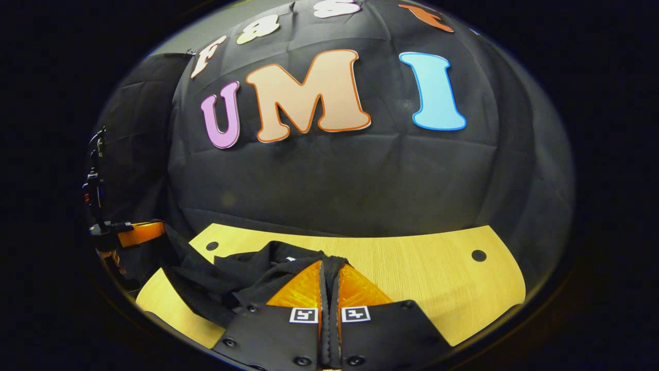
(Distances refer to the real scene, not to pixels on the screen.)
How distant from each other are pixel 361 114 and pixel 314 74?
0.20m

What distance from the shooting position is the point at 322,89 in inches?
14.61

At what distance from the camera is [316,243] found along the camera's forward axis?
47.5 centimetres

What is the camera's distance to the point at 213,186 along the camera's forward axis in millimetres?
656

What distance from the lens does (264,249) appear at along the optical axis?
42.3 centimetres

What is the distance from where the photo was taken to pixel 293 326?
5.3 cm

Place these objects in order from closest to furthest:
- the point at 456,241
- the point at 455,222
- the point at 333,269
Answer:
1. the point at 333,269
2. the point at 456,241
3. the point at 455,222

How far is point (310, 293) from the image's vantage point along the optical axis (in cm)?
8.9

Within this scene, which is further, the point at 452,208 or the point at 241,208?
the point at 241,208

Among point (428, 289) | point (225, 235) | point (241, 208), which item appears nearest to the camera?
point (428, 289)

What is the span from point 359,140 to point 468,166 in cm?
33.2

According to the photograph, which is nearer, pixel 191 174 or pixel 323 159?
pixel 323 159

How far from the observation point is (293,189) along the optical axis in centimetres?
54.6

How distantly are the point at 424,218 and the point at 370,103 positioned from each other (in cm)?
40.2

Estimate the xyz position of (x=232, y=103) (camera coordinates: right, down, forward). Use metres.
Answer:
(-0.335, -0.399, 0.443)

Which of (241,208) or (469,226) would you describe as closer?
(469,226)

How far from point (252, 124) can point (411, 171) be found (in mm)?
523

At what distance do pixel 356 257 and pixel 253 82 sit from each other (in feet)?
2.22

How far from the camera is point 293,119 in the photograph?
17.13 inches

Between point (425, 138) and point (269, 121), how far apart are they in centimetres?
45.6

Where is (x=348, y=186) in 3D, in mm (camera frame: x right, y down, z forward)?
(64, -50, 489)

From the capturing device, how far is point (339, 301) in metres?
0.08

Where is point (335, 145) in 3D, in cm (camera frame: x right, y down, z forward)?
(2.7, -17.7, 44.8)
